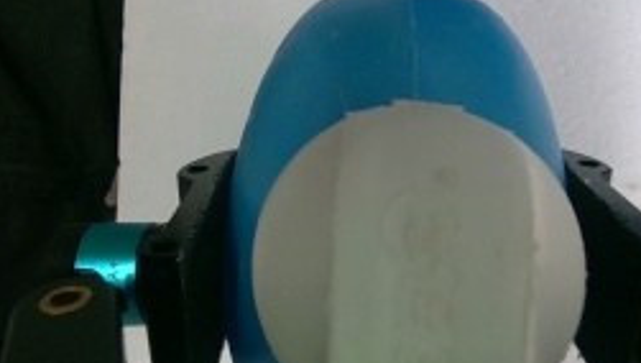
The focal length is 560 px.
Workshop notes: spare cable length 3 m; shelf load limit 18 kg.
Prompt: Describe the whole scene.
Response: A rounded blue object with a pale, roughly circular end fills the middle of the view, between the black jaws of a gripper. A teal metallic part shows on the left side of the gripper. Behind everything is a whitish surface, with a very dark area along the left edge.

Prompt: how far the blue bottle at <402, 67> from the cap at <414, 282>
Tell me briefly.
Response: Around 0.036m, point to point.

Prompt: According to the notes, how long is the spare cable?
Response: 3 m

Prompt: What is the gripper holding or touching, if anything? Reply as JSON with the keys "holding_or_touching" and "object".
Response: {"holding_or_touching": true, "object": "rounded blue object with a white end"}

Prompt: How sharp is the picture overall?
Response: It is rather soft and blurry, with little fine detail.

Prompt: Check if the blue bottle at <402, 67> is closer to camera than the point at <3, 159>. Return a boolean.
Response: True

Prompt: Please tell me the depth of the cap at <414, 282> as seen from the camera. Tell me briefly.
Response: 0.056m, roughly.

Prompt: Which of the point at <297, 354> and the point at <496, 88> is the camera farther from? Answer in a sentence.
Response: The point at <496, 88> is more distant.

